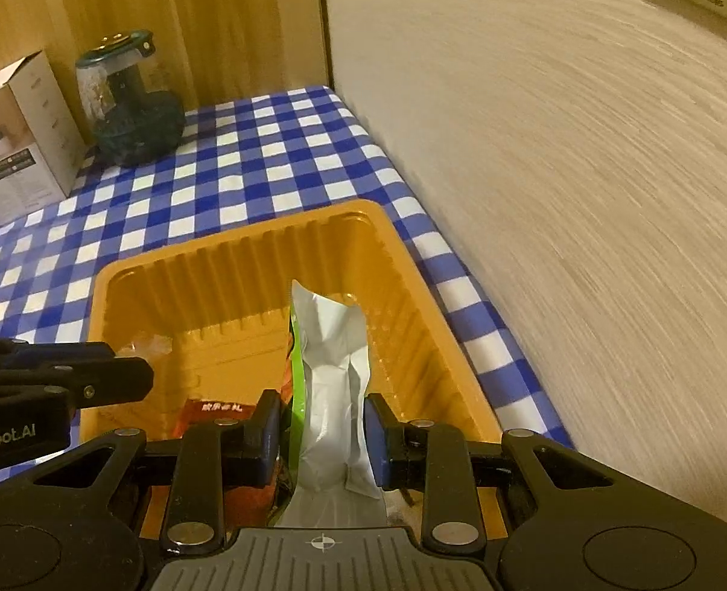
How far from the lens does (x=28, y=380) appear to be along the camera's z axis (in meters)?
0.104

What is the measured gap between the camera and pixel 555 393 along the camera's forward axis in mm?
269

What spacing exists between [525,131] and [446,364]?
139mm

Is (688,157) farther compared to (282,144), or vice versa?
(282,144)

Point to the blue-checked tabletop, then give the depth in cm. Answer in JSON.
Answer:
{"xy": [215, 168], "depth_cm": 48.8}

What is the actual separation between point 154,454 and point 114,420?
18.2 centimetres

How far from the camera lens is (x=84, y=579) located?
0.040 meters

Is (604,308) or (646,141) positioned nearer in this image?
(646,141)

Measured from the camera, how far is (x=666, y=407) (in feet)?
0.562

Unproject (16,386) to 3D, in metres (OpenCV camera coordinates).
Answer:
(-0.094, 0.025, 0.095)

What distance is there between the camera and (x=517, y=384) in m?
0.286

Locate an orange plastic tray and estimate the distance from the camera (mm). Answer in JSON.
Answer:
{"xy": [239, 264], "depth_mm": 313}

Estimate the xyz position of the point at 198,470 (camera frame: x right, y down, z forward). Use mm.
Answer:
(-28, 31, 71)

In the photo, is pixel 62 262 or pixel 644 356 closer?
pixel 644 356

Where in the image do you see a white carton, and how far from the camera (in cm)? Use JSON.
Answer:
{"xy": [13, 137], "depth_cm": 39.0}

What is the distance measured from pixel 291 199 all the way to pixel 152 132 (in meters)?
0.216

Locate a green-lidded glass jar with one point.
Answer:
[131,101]

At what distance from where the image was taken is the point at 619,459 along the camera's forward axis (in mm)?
210

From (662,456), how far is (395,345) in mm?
174

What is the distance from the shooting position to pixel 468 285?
34.6 centimetres

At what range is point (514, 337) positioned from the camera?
0.312m

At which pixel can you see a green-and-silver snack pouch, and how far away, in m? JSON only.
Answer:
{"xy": [333, 361], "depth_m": 0.145}
